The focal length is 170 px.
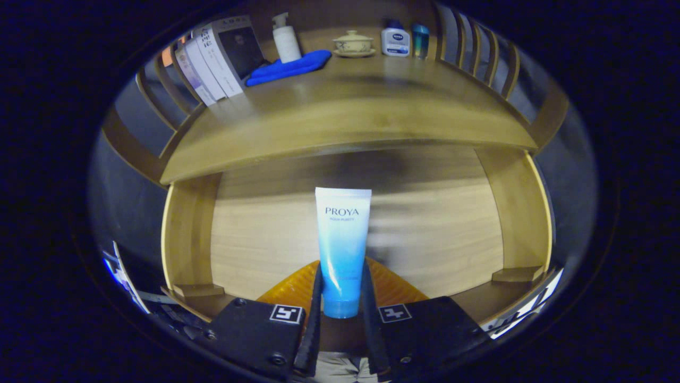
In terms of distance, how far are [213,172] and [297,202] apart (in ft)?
0.40

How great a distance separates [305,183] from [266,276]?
0.16 metres

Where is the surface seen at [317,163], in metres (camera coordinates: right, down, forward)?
(-0.040, -0.053, 0.250)

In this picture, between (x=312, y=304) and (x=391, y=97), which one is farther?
(x=391, y=97)

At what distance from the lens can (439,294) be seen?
6.00 inches

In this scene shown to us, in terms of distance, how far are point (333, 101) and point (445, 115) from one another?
0.12 m

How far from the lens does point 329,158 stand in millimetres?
251

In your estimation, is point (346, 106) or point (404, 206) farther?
point (404, 206)

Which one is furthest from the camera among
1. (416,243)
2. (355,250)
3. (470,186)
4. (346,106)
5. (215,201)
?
(215,201)

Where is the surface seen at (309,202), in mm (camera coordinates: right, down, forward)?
(-47, 13, 227)

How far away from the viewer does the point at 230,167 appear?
5.15 inches

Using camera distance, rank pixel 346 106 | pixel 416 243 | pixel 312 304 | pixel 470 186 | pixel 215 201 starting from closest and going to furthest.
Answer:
pixel 312 304, pixel 346 106, pixel 416 243, pixel 470 186, pixel 215 201

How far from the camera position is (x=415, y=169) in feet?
0.76

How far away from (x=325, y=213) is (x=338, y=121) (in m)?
0.09

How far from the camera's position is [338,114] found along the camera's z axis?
14.1 cm

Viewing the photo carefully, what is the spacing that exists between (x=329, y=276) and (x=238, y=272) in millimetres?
174

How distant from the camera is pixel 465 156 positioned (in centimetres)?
23.1

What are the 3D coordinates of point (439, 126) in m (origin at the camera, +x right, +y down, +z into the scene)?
(0.088, -0.072, 0.129)

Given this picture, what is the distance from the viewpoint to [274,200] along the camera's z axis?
0.23 m

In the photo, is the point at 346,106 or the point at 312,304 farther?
the point at 346,106

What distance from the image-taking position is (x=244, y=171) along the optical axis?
0.26 metres

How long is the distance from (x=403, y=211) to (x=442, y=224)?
5.9 centimetres

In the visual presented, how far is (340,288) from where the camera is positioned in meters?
0.11
